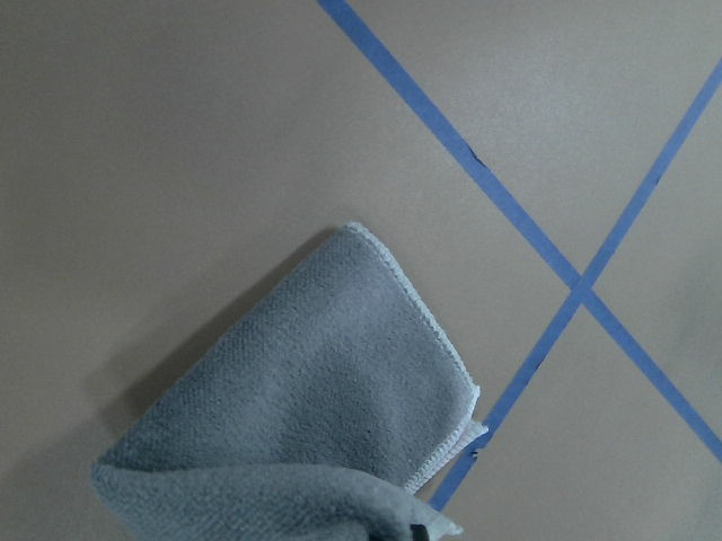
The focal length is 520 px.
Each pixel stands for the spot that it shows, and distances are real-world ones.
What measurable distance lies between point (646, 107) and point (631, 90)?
1.5cm

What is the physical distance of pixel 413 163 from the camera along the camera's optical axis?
9.51 inches

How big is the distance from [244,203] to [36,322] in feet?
0.28

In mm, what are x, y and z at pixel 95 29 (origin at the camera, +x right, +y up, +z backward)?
(-96, 88, -188)

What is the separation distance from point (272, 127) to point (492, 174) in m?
0.11

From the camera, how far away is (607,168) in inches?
11.33

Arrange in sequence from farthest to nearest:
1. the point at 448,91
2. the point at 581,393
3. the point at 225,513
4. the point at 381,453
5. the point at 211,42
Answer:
the point at 581,393, the point at 448,91, the point at 381,453, the point at 211,42, the point at 225,513

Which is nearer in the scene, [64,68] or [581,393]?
[64,68]

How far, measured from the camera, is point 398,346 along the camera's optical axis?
0.762ft

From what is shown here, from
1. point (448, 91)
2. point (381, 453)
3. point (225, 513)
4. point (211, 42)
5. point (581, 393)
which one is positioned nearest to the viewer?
point (225, 513)

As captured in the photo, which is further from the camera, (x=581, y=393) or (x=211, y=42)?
(x=581, y=393)

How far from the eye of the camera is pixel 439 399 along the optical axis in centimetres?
24.0

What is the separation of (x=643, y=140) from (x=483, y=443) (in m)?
0.19

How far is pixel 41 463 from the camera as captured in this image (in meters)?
0.19

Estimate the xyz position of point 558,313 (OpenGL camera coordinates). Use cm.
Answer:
(10.6, -2.2, -28.1)

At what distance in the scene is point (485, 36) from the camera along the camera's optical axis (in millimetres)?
252

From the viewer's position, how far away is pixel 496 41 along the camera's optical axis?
255 millimetres

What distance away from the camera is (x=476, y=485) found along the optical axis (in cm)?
26.6

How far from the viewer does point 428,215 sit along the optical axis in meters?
0.25

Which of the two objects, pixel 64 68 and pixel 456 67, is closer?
pixel 64 68

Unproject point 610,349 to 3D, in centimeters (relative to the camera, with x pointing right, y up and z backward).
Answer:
(14.2, -4.4, -29.8)

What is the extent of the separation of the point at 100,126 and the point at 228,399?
0.363ft
